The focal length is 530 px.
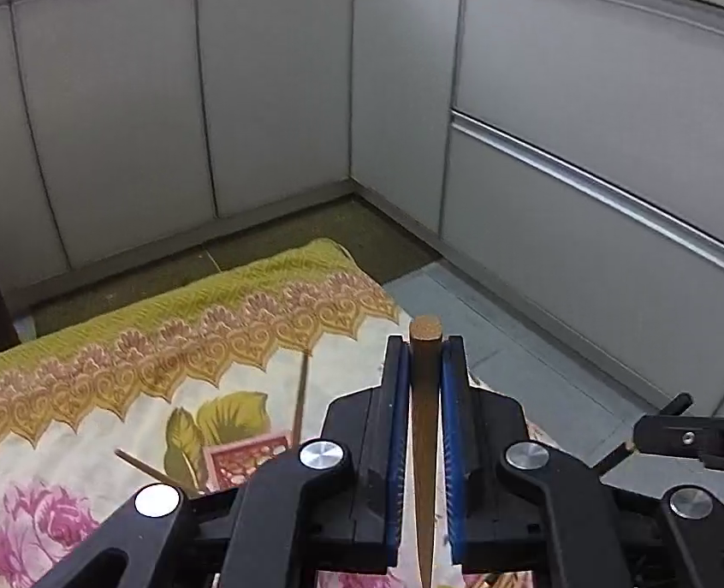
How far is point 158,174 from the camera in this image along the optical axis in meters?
1.151

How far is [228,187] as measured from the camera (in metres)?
1.284

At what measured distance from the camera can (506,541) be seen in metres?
0.068

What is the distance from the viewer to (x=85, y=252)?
3.743ft

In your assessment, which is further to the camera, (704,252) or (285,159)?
(285,159)

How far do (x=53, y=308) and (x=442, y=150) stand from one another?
1.006m

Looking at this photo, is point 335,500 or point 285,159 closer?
point 335,500

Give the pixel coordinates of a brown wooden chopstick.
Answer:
[425, 461]

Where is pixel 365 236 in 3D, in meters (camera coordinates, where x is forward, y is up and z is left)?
(1.409, 0.153, -0.010)

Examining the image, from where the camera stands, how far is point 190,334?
2.159ft

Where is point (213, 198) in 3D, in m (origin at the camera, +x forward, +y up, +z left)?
(1.278, 0.231, 0.377)

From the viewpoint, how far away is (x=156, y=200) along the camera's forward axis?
118.3cm

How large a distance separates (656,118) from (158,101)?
98.5 cm

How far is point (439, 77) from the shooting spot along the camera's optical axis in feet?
3.378

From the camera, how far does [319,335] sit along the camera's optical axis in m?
0.670

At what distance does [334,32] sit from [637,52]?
2.579ft

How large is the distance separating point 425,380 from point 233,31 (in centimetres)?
114.5
